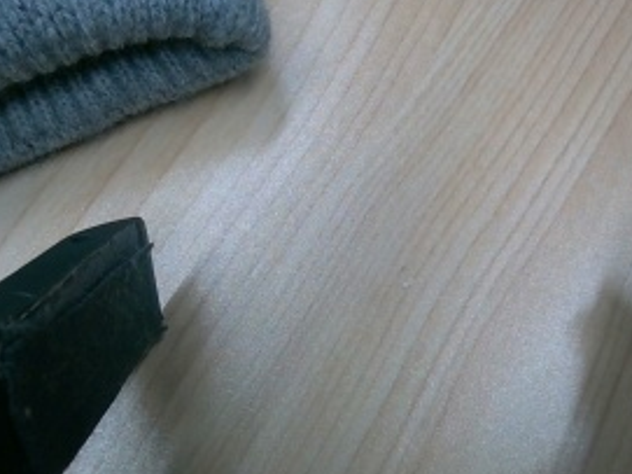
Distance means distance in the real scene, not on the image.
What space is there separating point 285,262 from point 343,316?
0.051 feet

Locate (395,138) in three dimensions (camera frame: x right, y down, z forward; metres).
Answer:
(0.018, -0.021, 0.109)

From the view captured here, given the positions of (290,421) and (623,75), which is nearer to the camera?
(290,421)

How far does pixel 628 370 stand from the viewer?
3.32 inches

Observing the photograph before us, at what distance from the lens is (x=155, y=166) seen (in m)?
0.111

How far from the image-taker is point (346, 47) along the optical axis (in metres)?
0.121

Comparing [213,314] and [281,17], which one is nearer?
[213,314]

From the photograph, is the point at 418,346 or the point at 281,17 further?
the point at 281,17

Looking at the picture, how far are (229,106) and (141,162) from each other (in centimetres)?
2.3

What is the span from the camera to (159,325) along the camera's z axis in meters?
0.093

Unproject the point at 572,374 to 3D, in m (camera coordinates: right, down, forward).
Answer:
(0.046, 0.025, 0.085)

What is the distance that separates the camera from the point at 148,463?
8.6 cm

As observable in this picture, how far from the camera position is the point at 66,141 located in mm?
112

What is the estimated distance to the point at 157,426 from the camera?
3.49 inches

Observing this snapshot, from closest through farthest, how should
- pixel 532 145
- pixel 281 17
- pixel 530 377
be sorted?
pixel 530 377 < pixel 532 145 < pixel 281 17

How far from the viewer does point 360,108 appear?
0.113 meters

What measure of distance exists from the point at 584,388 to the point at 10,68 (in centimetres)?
11.4

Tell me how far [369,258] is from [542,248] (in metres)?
0.034

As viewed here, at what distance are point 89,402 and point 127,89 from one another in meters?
0.064

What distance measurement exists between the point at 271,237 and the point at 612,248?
0.068 m

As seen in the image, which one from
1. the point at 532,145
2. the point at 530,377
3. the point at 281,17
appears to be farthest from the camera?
the point at 281,17

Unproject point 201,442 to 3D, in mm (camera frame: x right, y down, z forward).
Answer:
(-19, 35, 87)

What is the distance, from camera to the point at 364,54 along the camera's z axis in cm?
12.0
